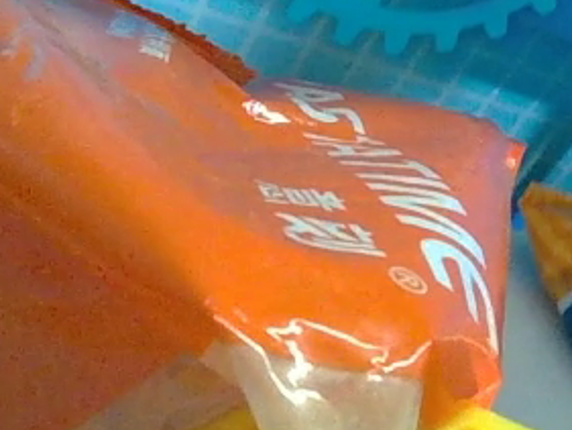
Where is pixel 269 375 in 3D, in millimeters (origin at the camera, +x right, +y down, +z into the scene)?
(-1, 13, 67)

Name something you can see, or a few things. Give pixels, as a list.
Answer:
- orange bag (119,276)

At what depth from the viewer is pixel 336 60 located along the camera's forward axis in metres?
0.51

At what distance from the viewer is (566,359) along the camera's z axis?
36.7 centimetres

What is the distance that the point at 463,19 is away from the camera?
50.6 cm

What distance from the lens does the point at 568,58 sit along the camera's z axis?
547mm

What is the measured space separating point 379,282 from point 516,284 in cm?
32.9

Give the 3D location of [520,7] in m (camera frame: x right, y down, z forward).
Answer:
(0.156, -0.138, 0.507)

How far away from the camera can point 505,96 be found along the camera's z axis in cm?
56.3

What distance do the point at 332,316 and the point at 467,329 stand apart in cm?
1.7

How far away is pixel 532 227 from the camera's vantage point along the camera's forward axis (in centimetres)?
38.2

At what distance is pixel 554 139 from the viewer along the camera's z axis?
1.986 feet

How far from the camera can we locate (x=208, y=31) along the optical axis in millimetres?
480
